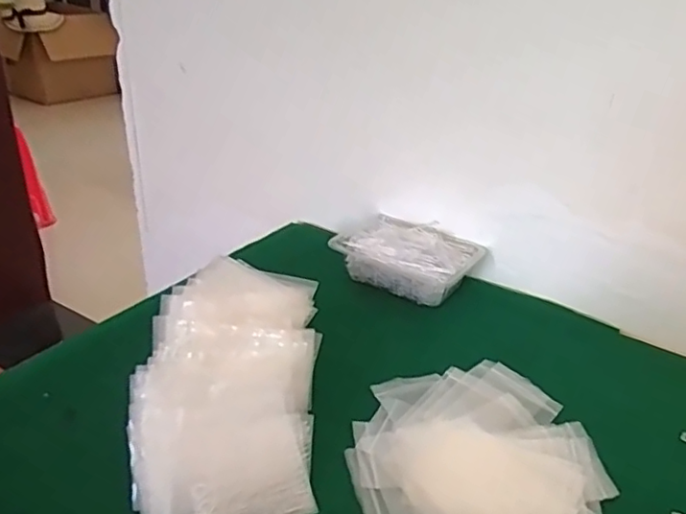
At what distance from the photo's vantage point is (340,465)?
20.91 inches

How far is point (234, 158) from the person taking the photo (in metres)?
1.097

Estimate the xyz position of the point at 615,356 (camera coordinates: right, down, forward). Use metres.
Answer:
(0.314, 0.115, 0.680)

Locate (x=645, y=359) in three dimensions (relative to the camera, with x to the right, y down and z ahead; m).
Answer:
(0.350, 0.119, 0.679)

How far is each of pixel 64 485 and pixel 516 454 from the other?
0.369 metres

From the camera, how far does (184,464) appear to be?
1.602 ft

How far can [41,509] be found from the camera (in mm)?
489

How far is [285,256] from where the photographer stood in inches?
33.15

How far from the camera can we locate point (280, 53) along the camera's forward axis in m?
1.040

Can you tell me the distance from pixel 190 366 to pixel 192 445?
0.073 metres

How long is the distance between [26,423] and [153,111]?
64.0 cm

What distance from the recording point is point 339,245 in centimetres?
79.4

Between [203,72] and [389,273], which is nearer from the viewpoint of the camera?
[389,273]

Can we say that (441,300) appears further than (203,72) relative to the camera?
No

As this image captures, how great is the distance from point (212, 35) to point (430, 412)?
0.707 metres

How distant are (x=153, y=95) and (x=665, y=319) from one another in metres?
0.831

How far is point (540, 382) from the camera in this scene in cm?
62.8

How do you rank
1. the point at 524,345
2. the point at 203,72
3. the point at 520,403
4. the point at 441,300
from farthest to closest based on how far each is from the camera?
the point at 203,72 → the point at 441,300 → the point at 524,345 → the point at 520,403

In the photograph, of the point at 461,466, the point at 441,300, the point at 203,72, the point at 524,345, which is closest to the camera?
the point at 461,466

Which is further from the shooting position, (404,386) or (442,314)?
(442,314)

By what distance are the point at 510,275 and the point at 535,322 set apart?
0.085 m

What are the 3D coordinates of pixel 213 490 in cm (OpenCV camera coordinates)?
(-9.8, 17.9, 48.4)

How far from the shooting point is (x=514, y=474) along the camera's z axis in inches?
20.31
